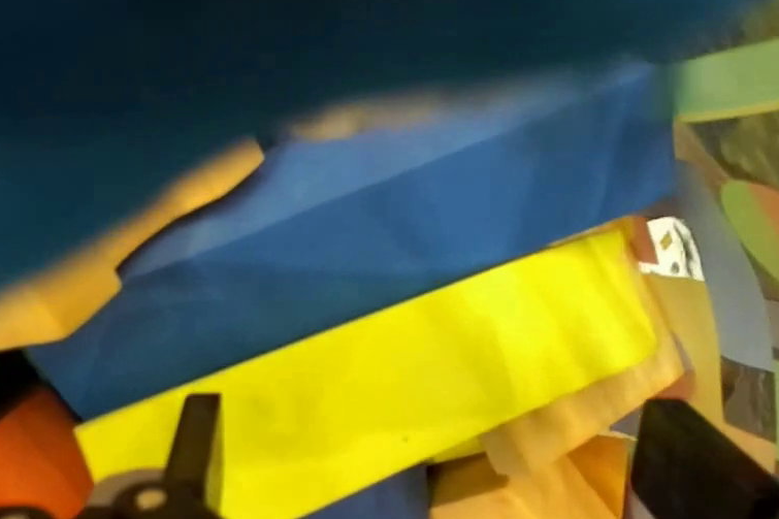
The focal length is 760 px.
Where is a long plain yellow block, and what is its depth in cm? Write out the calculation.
Position in the image: (386, 389)
Edges: (345, 324), (400, 469)
Span in pixels = sqrt((400 - 345)^2 + (469 - 324)^2) = 155 px
True span ≈ 3.7 cm
Depth = focal length * true span / span in pixels = 760 * 3.7 / 155 = 18.1 cm
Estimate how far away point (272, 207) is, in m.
0.19
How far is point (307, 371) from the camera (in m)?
0.18
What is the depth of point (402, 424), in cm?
18.3
